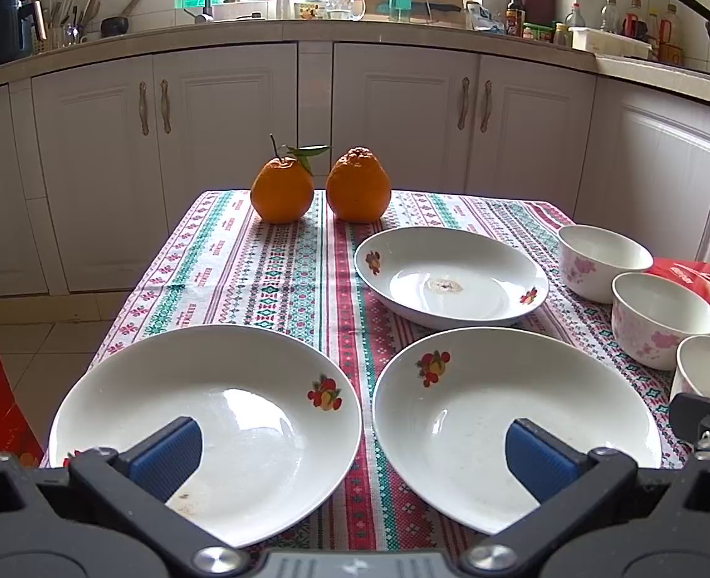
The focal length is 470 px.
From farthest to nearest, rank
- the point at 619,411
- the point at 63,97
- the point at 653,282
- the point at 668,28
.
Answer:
the point at 668,28 > the point at 63,97 > the point at 653,282 > the point at 619,411

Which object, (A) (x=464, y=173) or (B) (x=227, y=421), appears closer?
(B) (x=227, y=421)

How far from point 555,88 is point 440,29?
1.230 feet

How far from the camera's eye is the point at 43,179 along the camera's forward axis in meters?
1.095

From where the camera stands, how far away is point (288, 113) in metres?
1.122

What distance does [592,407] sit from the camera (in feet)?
0.930

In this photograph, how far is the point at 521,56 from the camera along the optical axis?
106.7 cm

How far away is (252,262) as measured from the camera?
478 millimetres

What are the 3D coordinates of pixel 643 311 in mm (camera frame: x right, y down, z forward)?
(274, 19, 384)

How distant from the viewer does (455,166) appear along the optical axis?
1.241 meters

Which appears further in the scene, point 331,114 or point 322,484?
point 331,114

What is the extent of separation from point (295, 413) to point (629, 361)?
0.282 metres

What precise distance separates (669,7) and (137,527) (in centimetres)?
192.0

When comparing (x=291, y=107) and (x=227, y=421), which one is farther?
(x=291, y=107)

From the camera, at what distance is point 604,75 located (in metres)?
1.086

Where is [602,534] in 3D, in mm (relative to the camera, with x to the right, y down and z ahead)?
(38, 37, 58)

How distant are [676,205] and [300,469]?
1.030 meters

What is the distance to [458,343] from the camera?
0.323 metres

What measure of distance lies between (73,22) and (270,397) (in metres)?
1.641

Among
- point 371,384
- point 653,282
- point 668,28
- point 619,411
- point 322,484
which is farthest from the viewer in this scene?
point 668,28

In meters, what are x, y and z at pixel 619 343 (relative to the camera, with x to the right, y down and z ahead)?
(0.228, 0.044, 0.355)

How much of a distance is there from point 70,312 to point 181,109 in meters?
0.746

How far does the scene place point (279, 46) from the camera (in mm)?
1030
